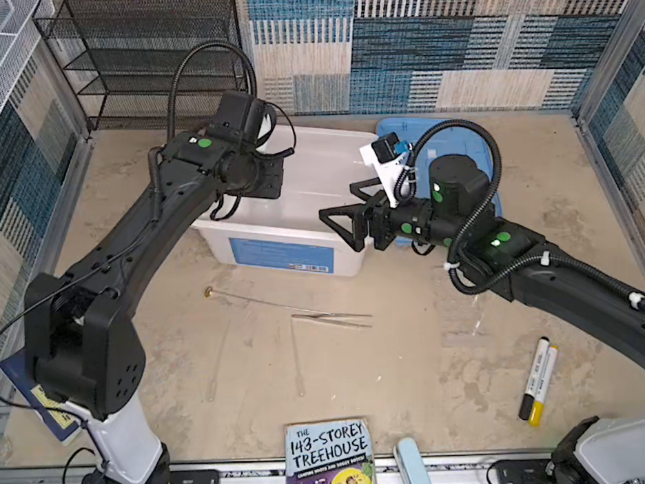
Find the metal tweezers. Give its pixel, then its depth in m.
(322, 316), 0.919 m
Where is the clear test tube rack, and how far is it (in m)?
(463, 325), 0.894 m
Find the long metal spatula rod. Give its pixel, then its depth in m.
(209, 291), 0.948 m
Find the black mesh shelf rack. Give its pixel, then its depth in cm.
(147, 51), 112.3 cm
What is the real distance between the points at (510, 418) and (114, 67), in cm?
102.9
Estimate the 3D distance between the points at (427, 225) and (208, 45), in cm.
38.2
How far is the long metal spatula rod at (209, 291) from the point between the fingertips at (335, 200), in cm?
33.3
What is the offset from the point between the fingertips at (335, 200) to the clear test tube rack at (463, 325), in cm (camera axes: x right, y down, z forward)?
22.3, 22.2, 12.1
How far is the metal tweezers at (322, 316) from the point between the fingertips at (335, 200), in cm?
25.8
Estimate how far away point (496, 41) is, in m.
1.14
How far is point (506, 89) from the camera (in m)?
1.24
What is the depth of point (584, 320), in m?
0.53
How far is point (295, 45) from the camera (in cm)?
113.5
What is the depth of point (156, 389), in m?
0.84
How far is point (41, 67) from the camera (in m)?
1.09
